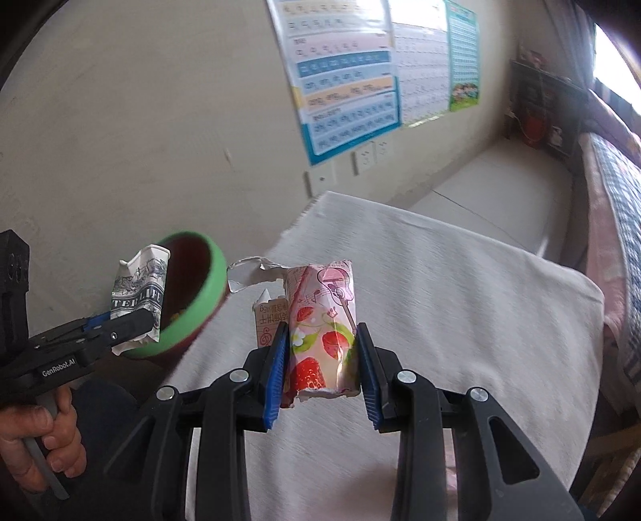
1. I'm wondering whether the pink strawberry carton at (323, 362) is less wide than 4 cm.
yes
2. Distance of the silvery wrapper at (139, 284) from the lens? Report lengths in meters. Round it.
0.17 m
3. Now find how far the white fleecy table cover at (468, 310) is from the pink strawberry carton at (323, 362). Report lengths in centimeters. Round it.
24 cm
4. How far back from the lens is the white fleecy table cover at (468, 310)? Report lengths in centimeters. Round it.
25 cm
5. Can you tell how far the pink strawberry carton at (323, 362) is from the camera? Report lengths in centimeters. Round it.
9 cm
